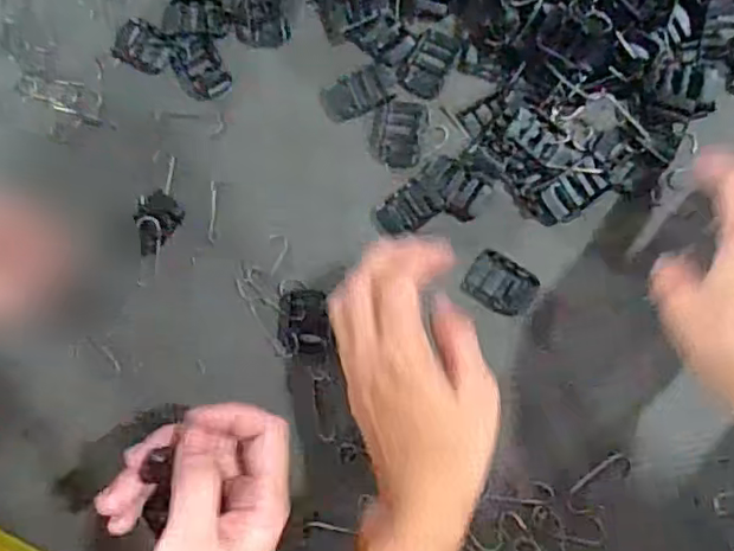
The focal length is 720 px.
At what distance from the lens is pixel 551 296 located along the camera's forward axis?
40.6cm

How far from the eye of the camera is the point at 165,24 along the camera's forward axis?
1.511ft

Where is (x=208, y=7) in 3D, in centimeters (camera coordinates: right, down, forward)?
(-9.9, -16.9, 45.3)

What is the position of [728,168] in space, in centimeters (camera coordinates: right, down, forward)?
(17.6, -5.2, 34.2)

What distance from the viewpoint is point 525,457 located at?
0.41 m

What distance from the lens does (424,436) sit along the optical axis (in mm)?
328

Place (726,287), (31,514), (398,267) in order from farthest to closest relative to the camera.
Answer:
1. (31,514)
2. (398,267)
3. (726,287)

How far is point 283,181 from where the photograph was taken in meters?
0.44

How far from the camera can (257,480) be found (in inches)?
13.56

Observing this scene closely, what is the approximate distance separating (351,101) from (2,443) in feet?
0.96

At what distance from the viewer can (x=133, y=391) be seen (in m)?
0.46

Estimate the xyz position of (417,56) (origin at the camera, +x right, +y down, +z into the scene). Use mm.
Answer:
(30, -132, 428)

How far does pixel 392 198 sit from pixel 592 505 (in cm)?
20.7

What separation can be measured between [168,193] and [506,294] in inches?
8.55

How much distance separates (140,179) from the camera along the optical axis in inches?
17.96

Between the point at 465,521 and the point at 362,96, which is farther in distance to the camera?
the point at 362,96

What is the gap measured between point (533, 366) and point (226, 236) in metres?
0.20

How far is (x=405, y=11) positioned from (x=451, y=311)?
7.32 inches

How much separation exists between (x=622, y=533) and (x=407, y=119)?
264 millimetres

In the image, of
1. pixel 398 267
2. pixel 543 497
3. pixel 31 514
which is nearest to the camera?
pixel 398 267

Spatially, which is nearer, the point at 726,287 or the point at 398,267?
the point at 726,287

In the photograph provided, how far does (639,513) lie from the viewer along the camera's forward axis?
394mm

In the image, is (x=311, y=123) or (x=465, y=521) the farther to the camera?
(x=311, y=123)
